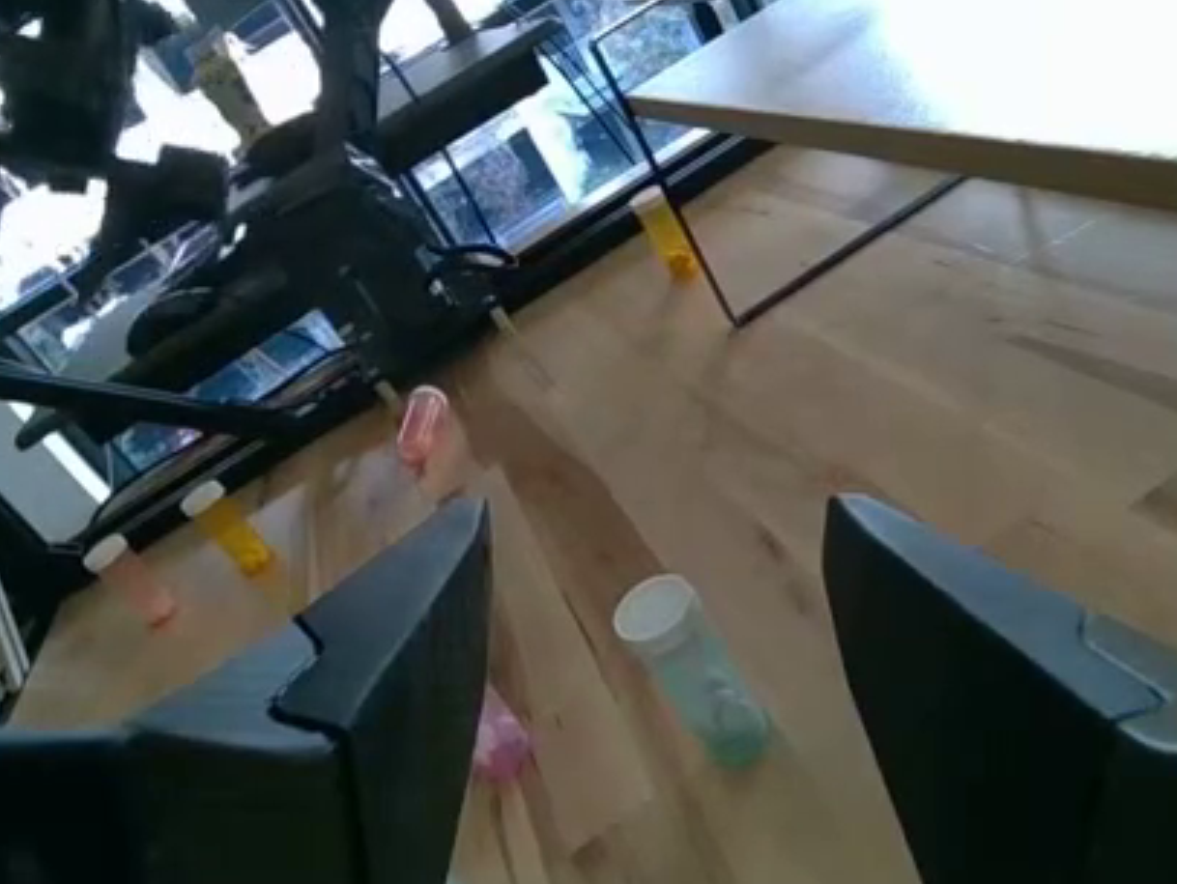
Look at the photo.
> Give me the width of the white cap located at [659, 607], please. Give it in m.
0.026 meters
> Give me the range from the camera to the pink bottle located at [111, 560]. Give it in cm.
58.9 centimeters
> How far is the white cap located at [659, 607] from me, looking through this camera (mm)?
285 millimeters
